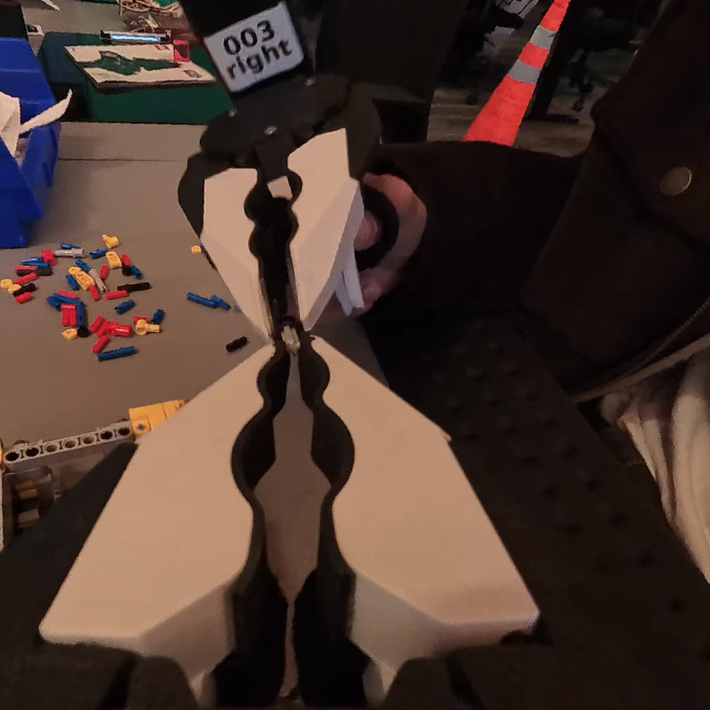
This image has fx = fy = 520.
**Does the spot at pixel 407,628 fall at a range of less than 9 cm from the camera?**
Yes.

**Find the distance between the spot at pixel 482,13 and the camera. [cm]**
About 346.4 cm.

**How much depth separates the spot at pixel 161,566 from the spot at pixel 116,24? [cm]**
About 91.9 cm.

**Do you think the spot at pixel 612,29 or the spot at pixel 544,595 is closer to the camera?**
The spot at pixel 544,595.

